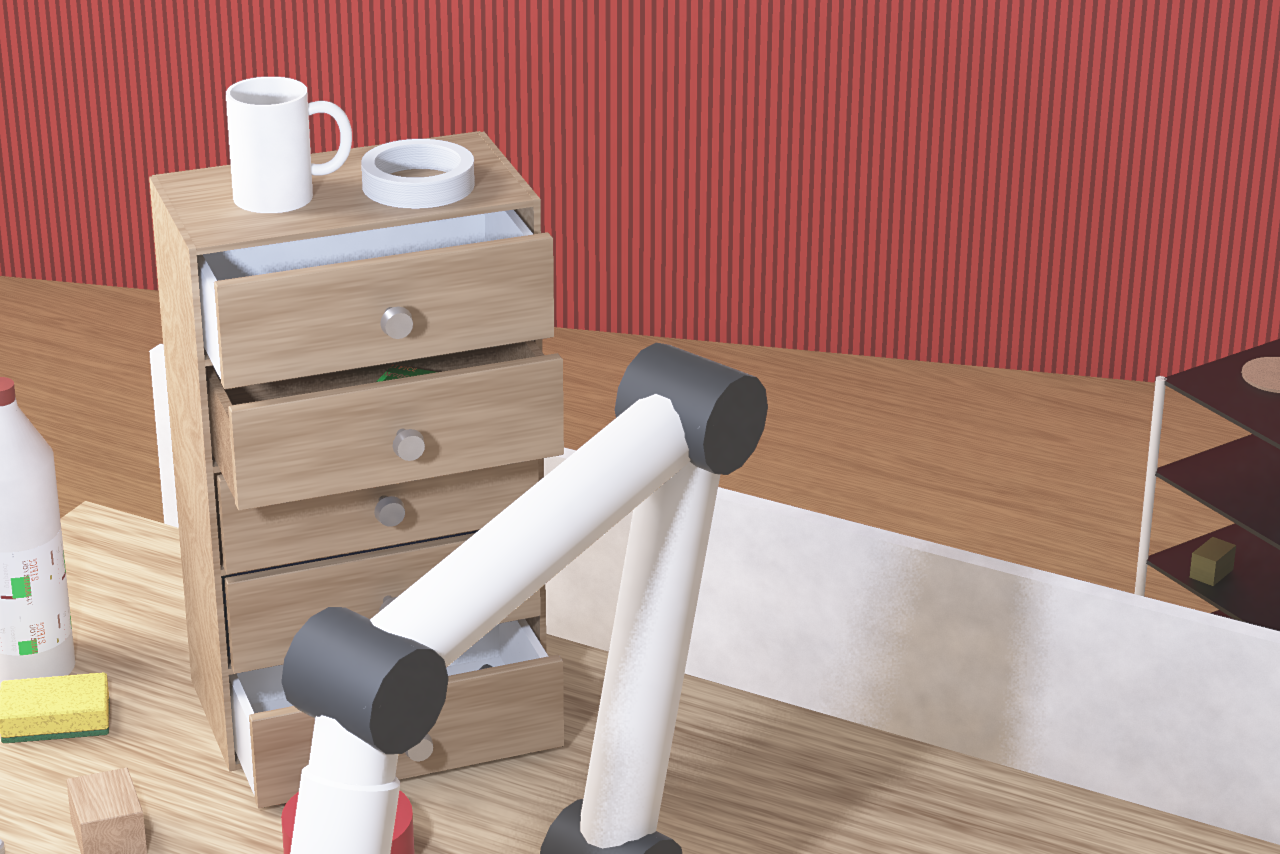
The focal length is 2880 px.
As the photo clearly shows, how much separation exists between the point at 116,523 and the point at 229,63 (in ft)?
7.36

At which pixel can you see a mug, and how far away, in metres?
(276, 143), 2.455 metres

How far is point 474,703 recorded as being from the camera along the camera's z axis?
8.645 feet

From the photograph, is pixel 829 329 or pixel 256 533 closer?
pixel 256 533

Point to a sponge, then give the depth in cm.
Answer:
(54, 708), 270.5 cm

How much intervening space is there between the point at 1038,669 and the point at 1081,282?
2.33 m

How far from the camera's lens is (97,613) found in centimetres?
291.1

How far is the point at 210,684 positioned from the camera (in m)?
2.69

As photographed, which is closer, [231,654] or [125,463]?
[231,654]

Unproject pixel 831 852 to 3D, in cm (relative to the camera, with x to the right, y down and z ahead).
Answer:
(17.1, 37.9, 256.2)

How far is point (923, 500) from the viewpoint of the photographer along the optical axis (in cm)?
473.2

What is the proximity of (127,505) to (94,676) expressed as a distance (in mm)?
1983

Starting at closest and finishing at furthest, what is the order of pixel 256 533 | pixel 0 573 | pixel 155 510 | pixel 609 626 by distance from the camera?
pixel 256 533
pixel 0 573
pixel 609 626
pixel 155 510

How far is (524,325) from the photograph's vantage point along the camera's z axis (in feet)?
8.17

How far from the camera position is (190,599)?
272.4 cm

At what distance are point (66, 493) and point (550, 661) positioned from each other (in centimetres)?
226.9

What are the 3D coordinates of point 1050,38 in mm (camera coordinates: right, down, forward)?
(692, -655, 4850)

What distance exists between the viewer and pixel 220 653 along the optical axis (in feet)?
8.55

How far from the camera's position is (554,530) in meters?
2.15
